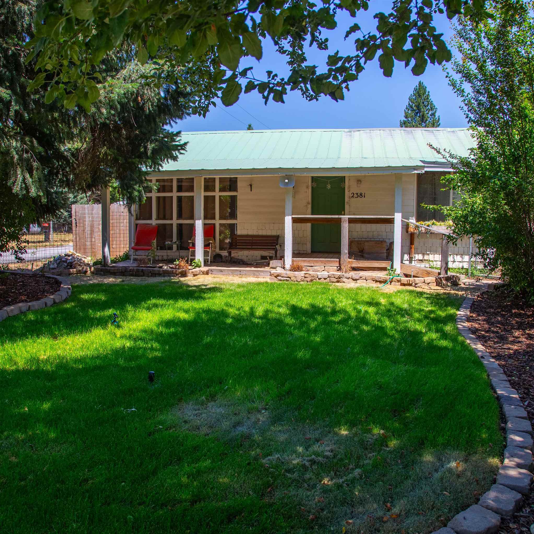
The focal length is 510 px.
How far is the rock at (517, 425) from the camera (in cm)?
392.2
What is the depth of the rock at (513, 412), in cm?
417.2
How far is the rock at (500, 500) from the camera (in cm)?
296.9
